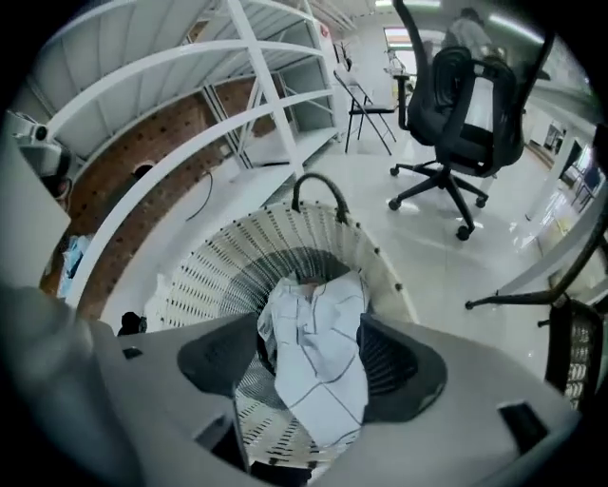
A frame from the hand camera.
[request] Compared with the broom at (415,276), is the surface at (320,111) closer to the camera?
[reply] No broom in this image.
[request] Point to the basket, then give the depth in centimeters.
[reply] (219,256), 32.7 cm
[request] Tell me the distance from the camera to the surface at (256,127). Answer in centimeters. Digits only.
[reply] 127.3
